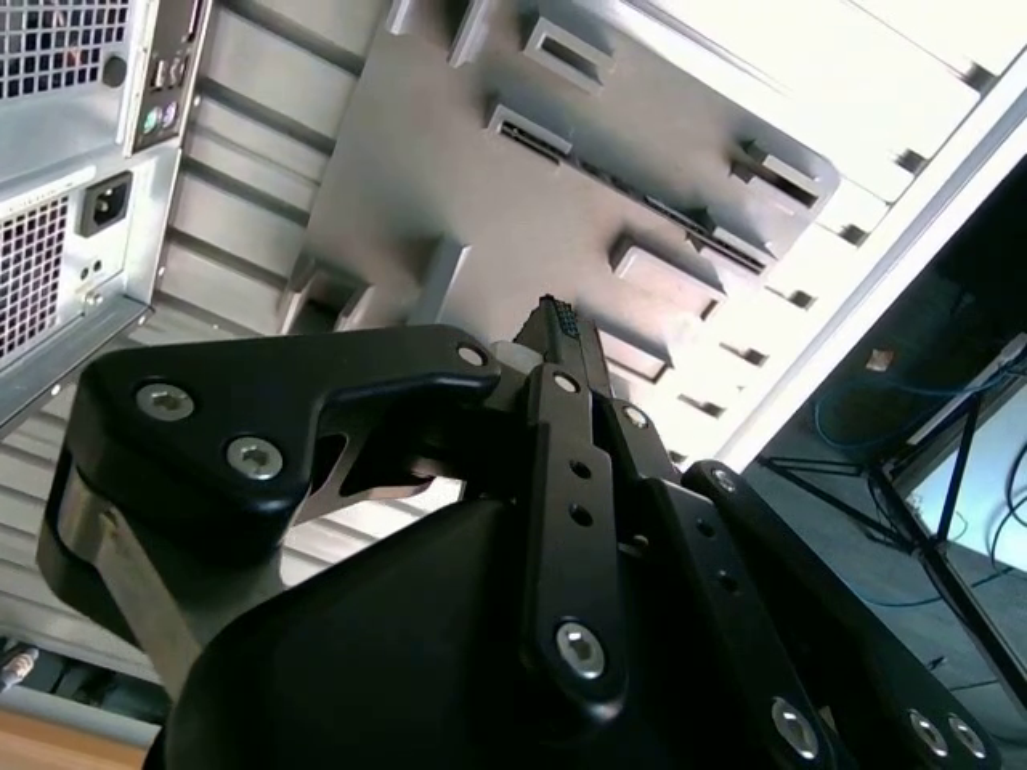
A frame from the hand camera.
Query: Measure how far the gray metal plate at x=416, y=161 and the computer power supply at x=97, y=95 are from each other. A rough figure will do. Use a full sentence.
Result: The direct distance between the gray metal plate at x=416, y=161 and the computer power supply at x=97, y=95 works out to 13 cm.
